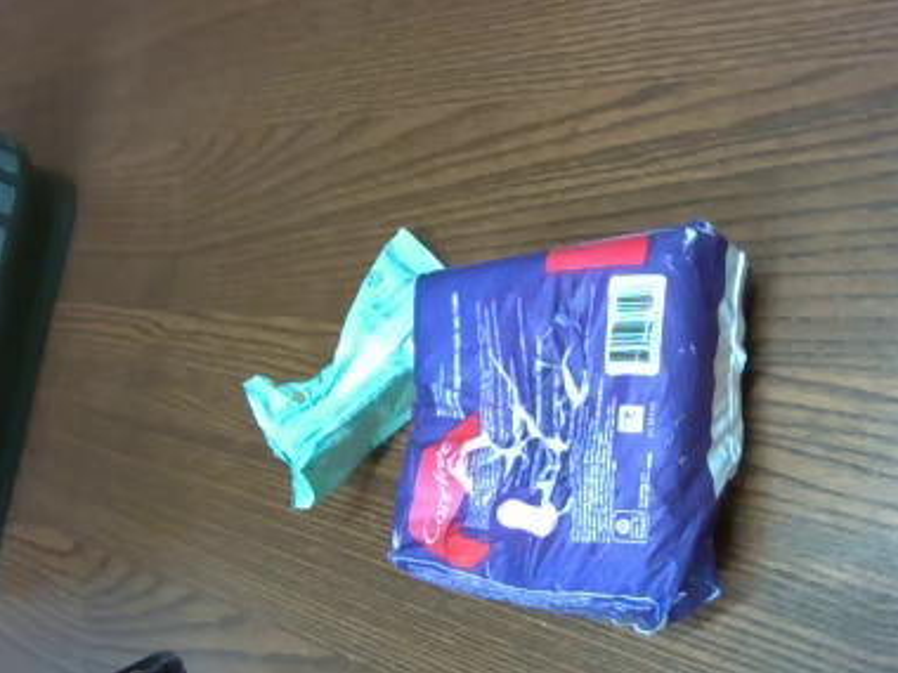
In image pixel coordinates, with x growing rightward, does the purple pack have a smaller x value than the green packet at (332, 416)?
No
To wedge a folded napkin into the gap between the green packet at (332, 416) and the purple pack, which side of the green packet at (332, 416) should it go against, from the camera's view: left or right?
Right
